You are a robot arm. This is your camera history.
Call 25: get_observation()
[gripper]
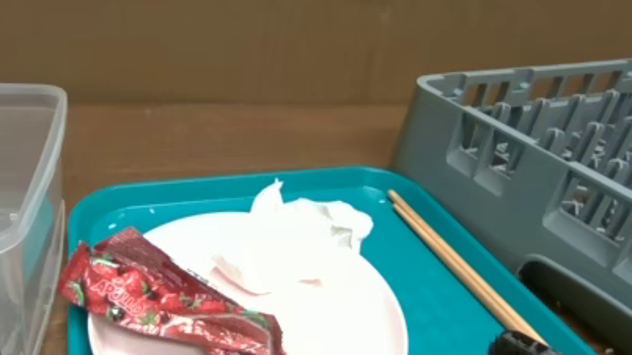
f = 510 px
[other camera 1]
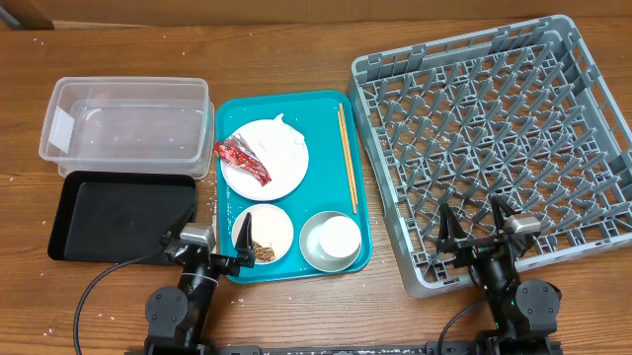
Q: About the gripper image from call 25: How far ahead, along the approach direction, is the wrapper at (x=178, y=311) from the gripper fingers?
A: The wrapper at (x=178, y=311) is 14.3 centimeters ahead.
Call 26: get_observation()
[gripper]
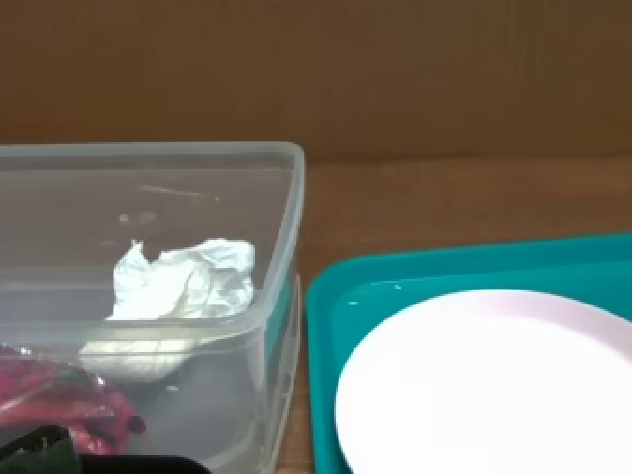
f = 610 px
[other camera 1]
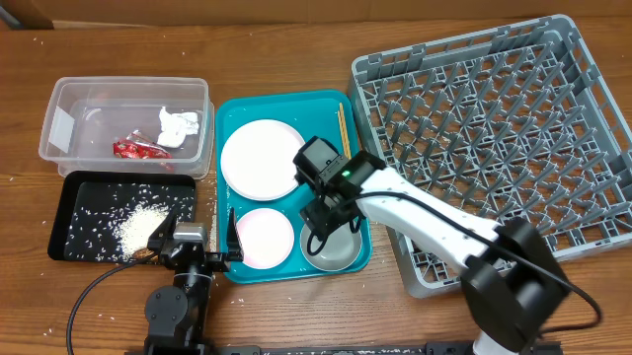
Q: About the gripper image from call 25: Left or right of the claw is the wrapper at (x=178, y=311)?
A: That's left.
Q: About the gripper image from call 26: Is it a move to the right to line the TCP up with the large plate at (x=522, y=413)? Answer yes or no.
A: Yes.
